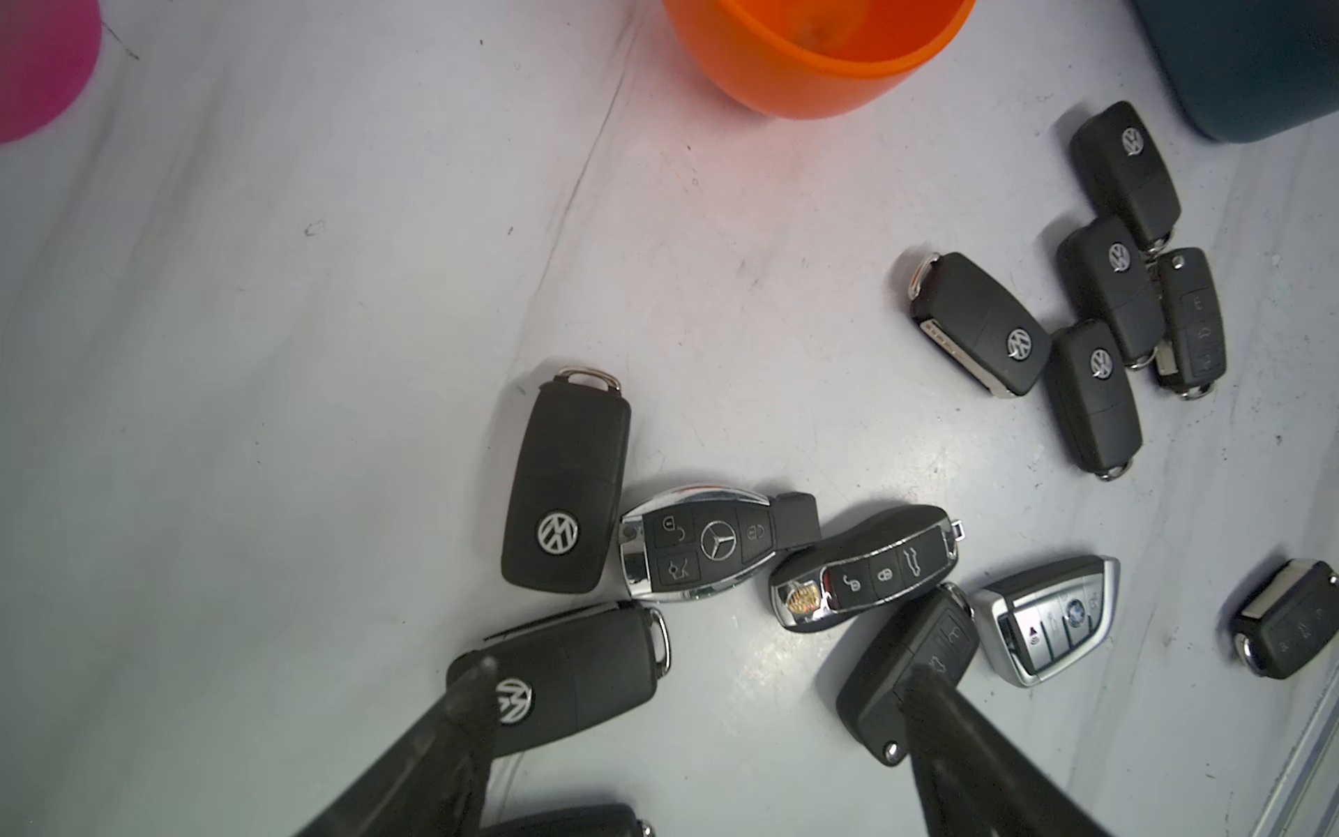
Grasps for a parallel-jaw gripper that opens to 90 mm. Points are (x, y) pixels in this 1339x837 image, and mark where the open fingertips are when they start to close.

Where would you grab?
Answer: [[740, 639], [760, 460]]

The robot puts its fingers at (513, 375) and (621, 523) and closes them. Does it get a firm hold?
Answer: No

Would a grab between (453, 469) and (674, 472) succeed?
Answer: Yes

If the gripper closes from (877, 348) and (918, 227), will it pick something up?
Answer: No

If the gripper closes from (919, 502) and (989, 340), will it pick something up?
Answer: No

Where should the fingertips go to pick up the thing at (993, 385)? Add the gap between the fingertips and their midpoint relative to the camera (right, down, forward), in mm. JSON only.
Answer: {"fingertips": [[939, 405], [1008, 269]], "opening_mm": 70, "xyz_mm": [125, -34, 206]}

